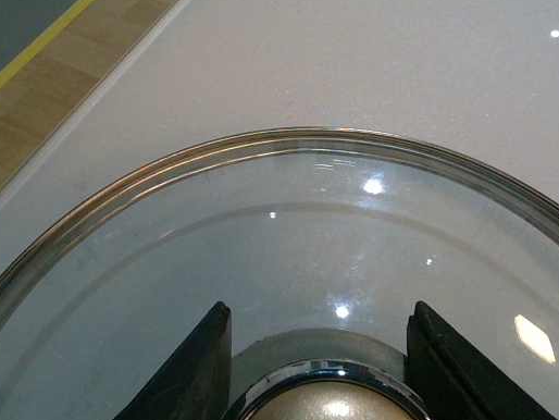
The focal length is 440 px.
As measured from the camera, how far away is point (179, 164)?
0.166 m

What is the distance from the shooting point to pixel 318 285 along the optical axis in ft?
0.547

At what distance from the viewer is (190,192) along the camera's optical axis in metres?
0.172

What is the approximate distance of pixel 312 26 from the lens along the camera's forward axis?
0.801 ft

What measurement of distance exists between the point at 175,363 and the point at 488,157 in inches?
6.69

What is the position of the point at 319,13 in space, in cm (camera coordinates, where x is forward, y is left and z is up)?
(25.0, -2.3, 11.2)

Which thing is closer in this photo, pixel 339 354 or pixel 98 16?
pixel 339 354

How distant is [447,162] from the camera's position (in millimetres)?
166

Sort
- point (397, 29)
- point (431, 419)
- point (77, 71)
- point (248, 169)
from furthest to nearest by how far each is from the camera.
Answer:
point (77, 71)
point (397, 29)
point (248, 169)
point (431, 419)

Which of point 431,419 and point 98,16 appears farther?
point 98,16

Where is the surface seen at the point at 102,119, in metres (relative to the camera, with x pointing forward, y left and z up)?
(0.218, 0.088, 0.045)

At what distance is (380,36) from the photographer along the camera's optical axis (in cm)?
23.7

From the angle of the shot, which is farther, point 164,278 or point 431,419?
point 164,278

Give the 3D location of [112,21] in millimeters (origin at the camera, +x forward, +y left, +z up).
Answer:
(1373, 524, 592)

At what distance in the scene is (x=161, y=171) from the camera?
164 millimetres

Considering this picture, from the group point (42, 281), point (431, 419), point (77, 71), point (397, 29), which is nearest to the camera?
point (431, 419)

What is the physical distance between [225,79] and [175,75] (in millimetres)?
27

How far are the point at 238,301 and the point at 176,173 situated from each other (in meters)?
0.054

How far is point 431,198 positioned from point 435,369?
0.340ft

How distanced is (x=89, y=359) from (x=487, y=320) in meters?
0.144

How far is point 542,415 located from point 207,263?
12.7 cm

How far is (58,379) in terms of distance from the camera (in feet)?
0.494

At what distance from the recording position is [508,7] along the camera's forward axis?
243mm
